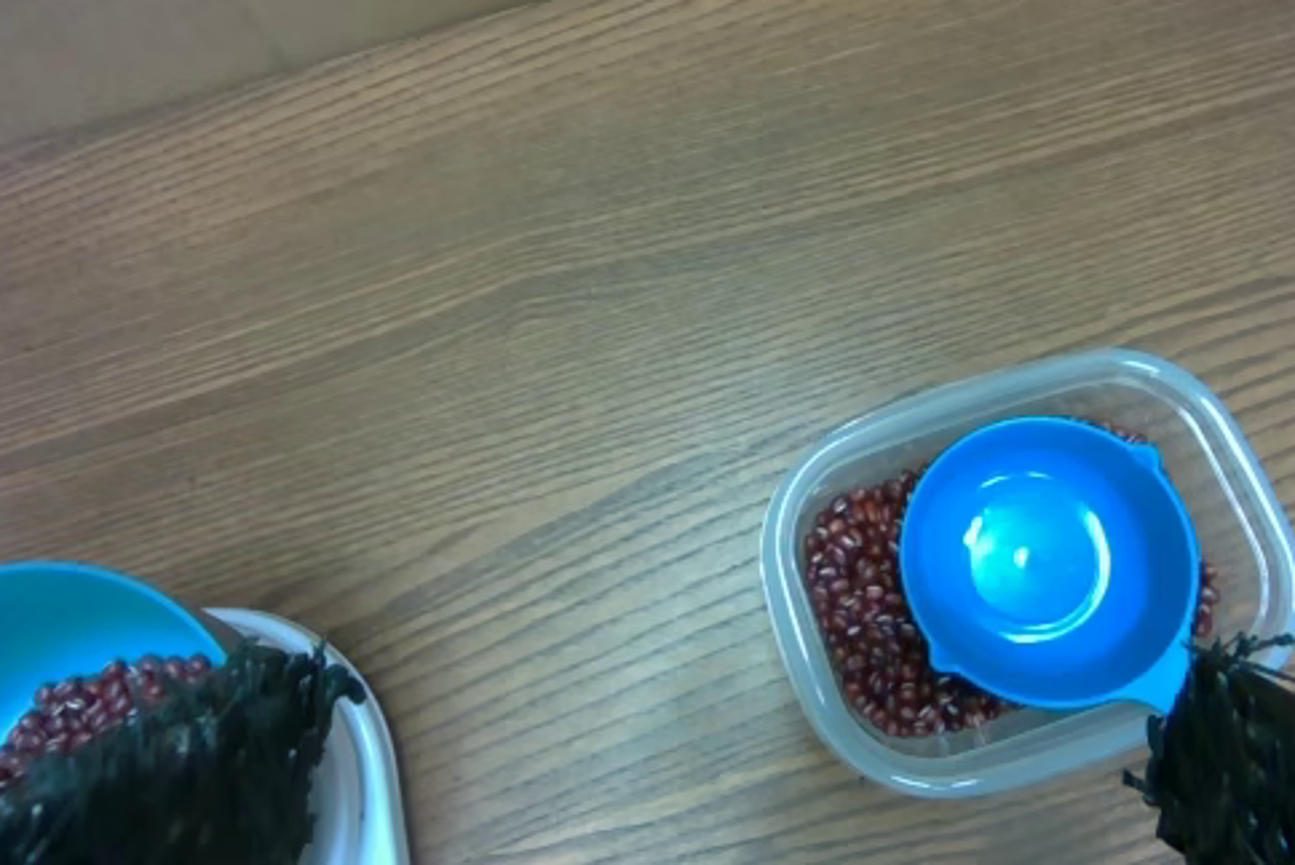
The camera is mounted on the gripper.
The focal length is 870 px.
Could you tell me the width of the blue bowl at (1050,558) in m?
0.087 metres
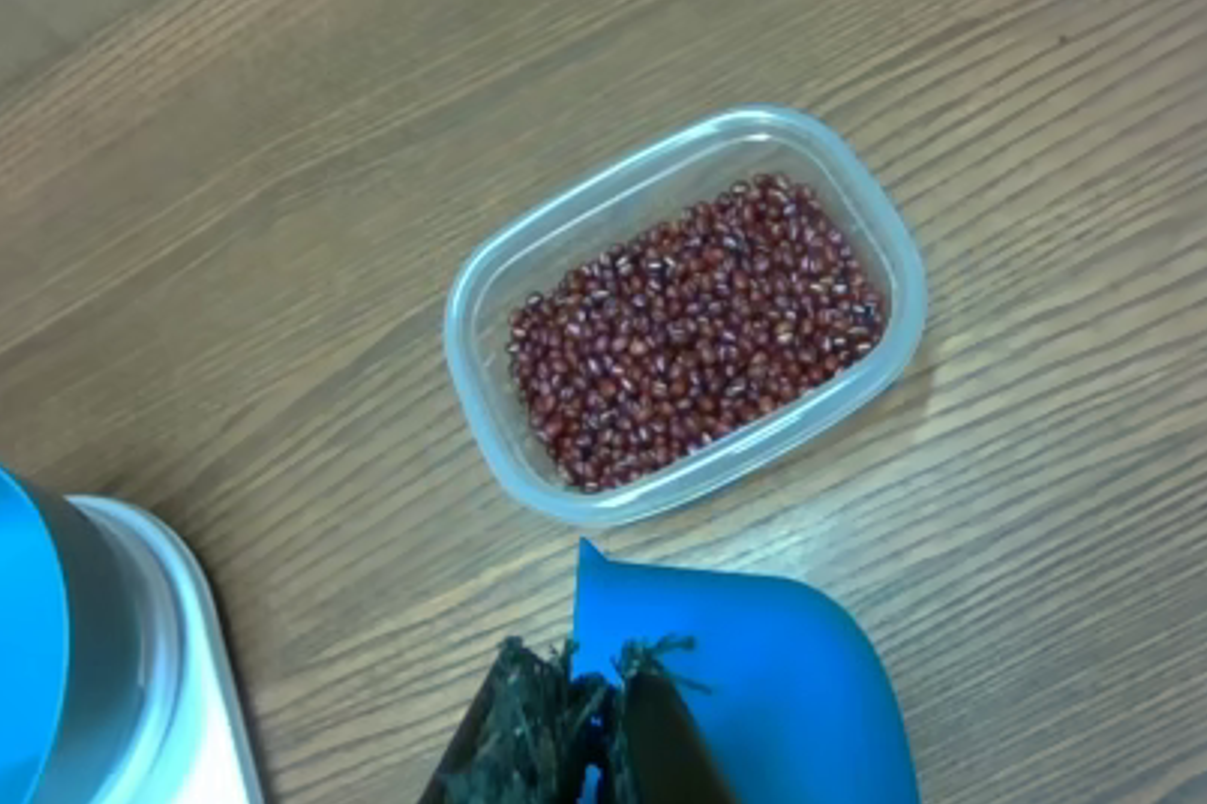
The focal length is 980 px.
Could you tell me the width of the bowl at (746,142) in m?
0.162 metres
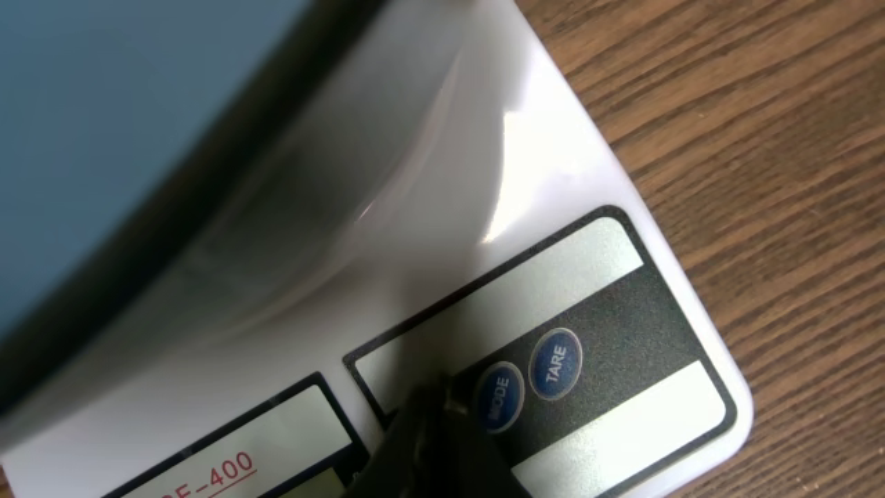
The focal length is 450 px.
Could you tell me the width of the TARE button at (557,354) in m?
0.011 metres
